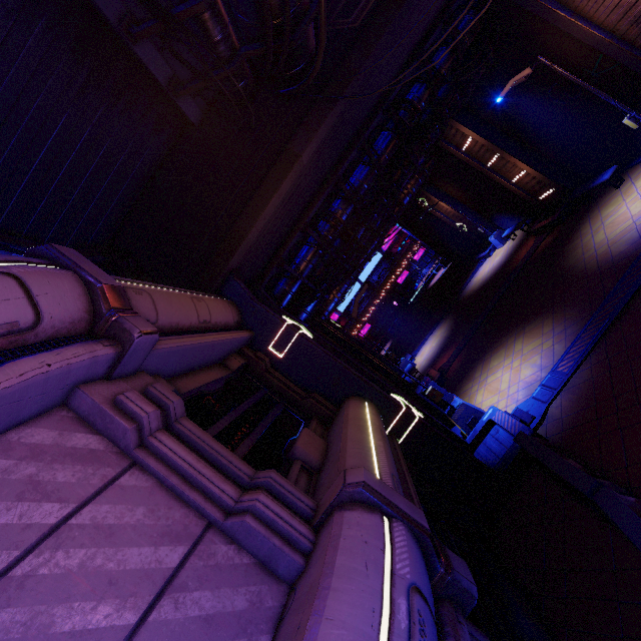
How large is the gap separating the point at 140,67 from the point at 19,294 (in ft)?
21.8

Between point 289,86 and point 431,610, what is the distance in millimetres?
10546

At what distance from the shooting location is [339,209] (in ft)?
39.9

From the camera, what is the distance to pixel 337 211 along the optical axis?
480 inches

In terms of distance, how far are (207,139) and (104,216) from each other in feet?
11.3

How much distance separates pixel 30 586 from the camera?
7.55 feet

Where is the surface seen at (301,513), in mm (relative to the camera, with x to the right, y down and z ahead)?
(-220, 2289, 3805)

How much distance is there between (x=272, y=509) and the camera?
3.40m

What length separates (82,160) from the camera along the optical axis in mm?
7152

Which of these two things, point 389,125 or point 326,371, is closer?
point 326,371

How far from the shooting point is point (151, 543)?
284cm

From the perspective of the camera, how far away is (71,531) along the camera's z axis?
2.62 m

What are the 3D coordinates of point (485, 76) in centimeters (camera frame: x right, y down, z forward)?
(704, -1042, 1370)

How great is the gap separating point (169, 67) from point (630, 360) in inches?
489

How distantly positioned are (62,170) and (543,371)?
1377 cm

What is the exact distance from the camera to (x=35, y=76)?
5.60 metres

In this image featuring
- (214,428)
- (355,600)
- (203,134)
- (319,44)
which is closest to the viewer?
(355,600)

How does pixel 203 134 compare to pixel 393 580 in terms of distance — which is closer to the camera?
pixel 393 580

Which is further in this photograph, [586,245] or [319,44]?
[586,245]

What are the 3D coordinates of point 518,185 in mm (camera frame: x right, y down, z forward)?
(11312, -7704, 18328)

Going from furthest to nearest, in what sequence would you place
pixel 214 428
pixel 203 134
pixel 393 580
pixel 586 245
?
pixel 586 245 > pixel 203 134 > pixel 214 428 > pixel 393 580

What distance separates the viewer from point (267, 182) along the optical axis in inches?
329

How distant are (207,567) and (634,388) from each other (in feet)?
28.7
